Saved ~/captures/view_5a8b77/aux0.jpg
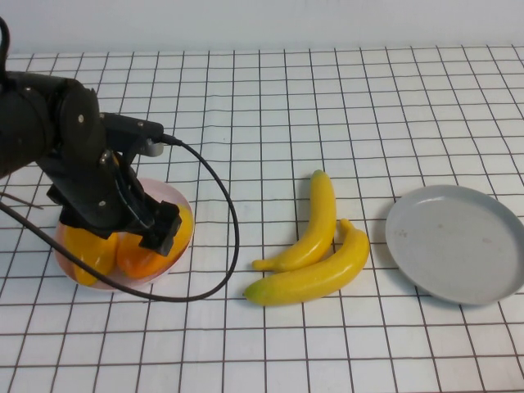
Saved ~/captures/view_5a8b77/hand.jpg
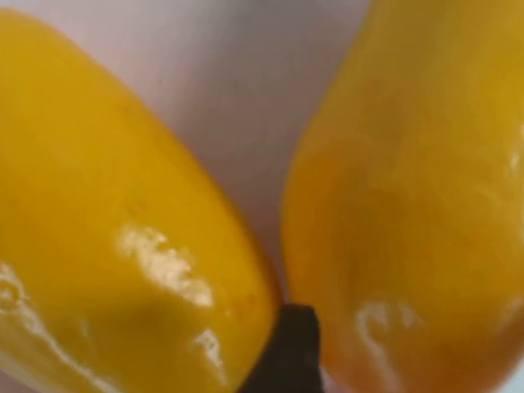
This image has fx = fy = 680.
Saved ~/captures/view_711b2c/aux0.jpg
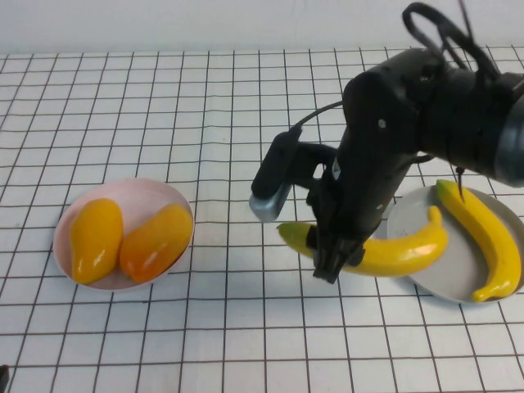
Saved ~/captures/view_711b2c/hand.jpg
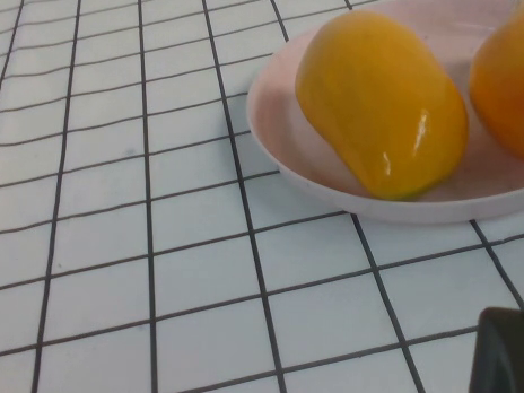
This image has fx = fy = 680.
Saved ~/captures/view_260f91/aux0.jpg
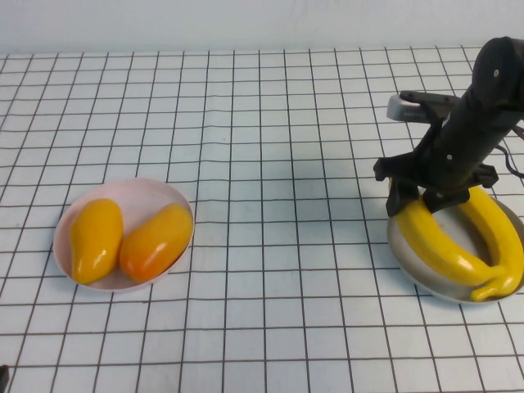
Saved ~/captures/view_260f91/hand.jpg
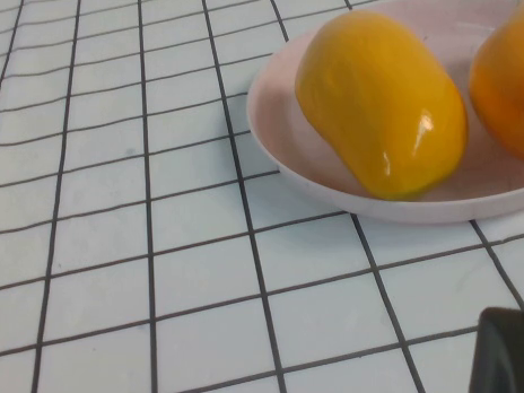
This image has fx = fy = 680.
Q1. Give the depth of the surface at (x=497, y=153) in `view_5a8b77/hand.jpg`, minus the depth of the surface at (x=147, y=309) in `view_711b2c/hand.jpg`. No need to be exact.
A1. -170 millimetres

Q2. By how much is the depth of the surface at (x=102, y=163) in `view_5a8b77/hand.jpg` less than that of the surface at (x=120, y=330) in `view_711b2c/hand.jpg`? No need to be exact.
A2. 150 millimetres

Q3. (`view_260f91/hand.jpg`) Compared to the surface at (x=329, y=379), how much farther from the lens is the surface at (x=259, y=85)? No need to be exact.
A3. 124 millimetres

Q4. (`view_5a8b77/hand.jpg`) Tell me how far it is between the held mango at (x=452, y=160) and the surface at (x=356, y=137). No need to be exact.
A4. 21 millimetres

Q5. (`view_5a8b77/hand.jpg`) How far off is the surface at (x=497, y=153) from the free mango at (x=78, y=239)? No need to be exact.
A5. 83 millimetres

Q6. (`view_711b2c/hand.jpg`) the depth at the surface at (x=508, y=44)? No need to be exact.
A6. 293 millimetres

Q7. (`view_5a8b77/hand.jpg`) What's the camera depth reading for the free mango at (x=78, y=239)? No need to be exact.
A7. 137 millimetres

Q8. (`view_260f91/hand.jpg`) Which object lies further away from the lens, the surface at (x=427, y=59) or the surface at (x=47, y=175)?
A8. the surface at (x=47, y=175)

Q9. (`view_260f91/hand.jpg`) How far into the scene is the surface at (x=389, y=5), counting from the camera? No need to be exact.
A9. 421 millimetres

